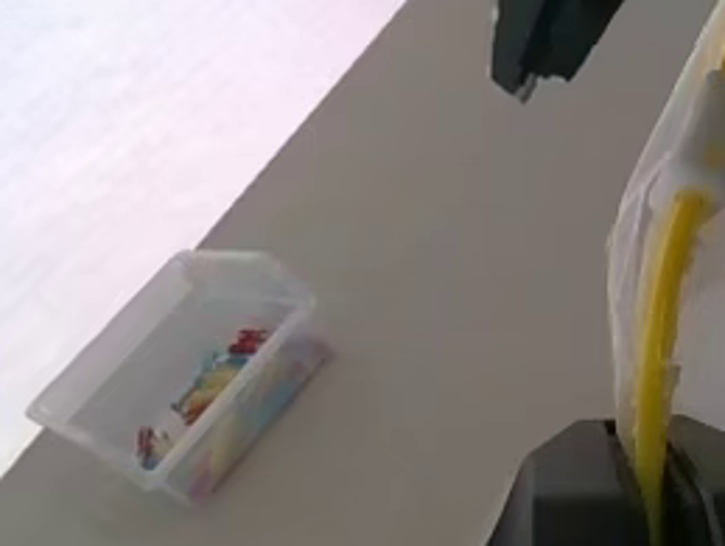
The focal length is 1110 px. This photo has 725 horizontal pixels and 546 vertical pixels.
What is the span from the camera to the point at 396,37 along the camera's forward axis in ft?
2.500

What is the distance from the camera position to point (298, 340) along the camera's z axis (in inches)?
19.10

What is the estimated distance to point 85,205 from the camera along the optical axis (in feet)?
2.726

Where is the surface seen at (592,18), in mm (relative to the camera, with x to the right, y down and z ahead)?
(21, -23, 100)

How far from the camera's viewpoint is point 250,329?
0.525 meters

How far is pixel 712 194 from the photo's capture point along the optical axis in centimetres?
9.8

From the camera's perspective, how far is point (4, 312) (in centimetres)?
80.5

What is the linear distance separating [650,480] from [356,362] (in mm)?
374

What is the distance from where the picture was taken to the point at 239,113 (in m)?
0.888

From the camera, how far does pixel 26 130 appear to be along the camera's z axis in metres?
0.813

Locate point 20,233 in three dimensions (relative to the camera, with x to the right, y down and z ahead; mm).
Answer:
(-233, -25, 810)

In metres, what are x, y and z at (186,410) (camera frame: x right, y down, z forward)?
(-0.078, 0.063, 0.514)

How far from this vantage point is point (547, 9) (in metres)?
0.099
